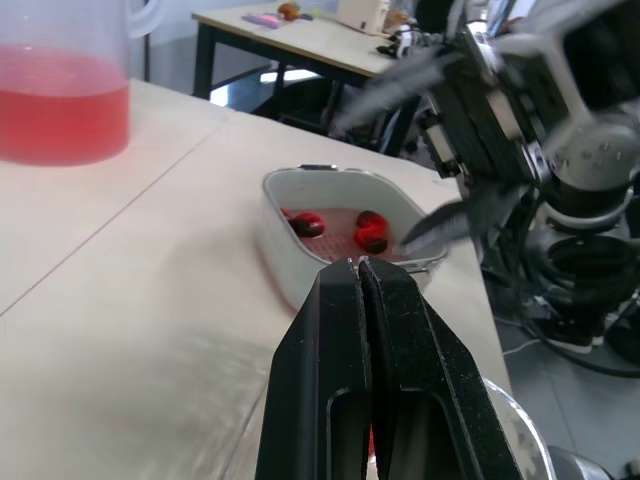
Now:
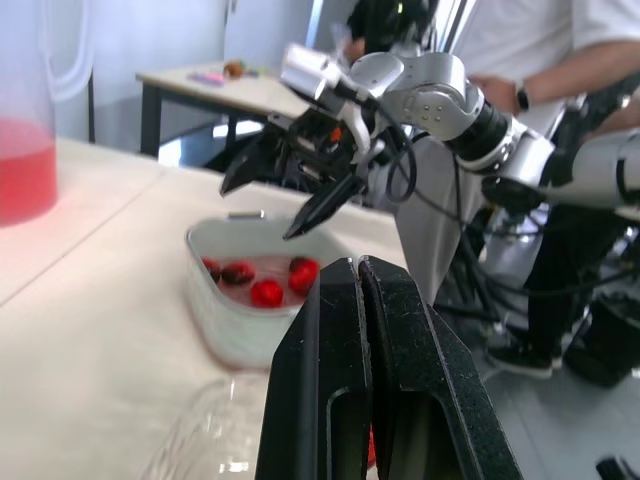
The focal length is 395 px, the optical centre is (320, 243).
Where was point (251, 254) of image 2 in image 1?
[323, 206]
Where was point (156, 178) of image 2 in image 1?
[221, 123]
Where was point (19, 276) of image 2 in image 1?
[101, 212]
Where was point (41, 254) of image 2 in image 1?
[118, 192]
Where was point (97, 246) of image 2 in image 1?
[168, 188]
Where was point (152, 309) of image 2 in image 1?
[225, 254]
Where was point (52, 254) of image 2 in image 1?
[128, 193]
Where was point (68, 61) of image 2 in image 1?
out of view
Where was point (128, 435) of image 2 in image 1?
[211, 370]
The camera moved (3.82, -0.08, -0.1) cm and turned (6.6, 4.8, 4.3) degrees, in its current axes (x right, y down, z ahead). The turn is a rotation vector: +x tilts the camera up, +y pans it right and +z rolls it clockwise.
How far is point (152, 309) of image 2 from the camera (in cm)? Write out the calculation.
Match in image 1: (225, 254)
Lens distortion: small
With the camera's turn undone = (225, 254) rotated by (-6.6, -4.8, -4.3) degrees = (191, 309)
Disparity in x = 191 - 152 = 39 px
Pixels from centre = 191 - 320 = -129 px
Depth = (focal length * move right - pixels from centre * move ahead) / disparity = (395 * 3.82 - (-129) * (-0.1)) / 39 = (1508.9 - 12.9) / 39 = 1496 / 39 = 38.4 cm
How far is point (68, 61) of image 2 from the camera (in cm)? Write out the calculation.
Match in image 1: out of view, so can't triangulate
Depth by eye: about 46.4 cm
